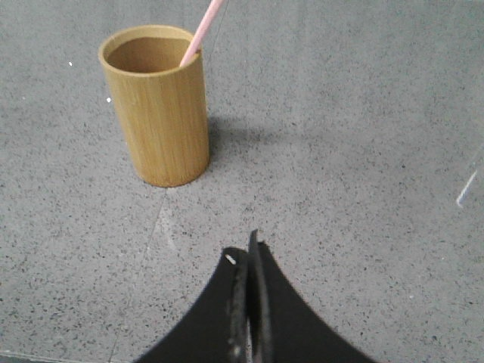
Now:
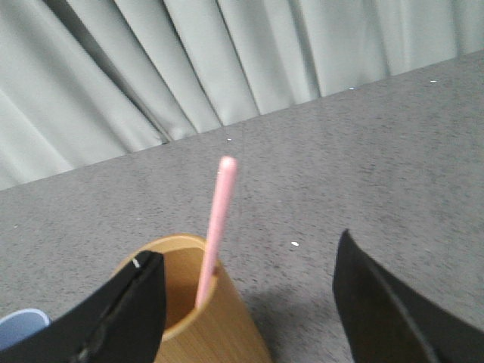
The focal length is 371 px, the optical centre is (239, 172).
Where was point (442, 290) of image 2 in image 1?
[344, 142]
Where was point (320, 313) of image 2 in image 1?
[253, 137]
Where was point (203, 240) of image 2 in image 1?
[193, 32]
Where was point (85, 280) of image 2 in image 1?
[55, 73]
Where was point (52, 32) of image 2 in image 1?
out of view
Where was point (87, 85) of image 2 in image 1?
out of view
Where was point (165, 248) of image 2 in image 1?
[157, 32]
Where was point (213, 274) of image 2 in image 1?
[195, 52]
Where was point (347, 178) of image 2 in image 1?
[305, 60]
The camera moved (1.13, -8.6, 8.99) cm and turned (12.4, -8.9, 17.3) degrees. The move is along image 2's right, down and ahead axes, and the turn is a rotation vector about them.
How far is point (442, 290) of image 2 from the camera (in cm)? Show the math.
In image 1: (344, 142)
Lens distortion: small
With the camera's turn undone = (344, 142) rotated by (-12.4, 8.9, -17.3) degrees = (406, 181)
Shift in y = 181 - 290 = -109 px
Pixels from centre = 181 - 172 = 9 px
Depth = (focal length * move down - pixels from centre * move ahead) / shift = (371 * (-8.6) - 9 * 8.99) / (-109) = (-3190.6 - 80.91) / (-109) = -3271.51 / (-109) = 30.0 cm
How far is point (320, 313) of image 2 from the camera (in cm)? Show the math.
In image 1: (253, 137)
Lens distortion: small
With the camera's turn undone = (253, 137) rotated by (-12.4, 8.9, -17.3) degrees = (312, 205)
Shift in y = 205 - 313 = -108 px
Pixels from centre = 205 - 172 = 33 px
Depth = (focal length * move down - pixels from centre * move ahead) / shift = (371 * (-8.6) - 33 * 8.99) / (-108) = (-3190.6 - 296.67) / (-108) = -3487.27 / (-108) = 32.3 cm
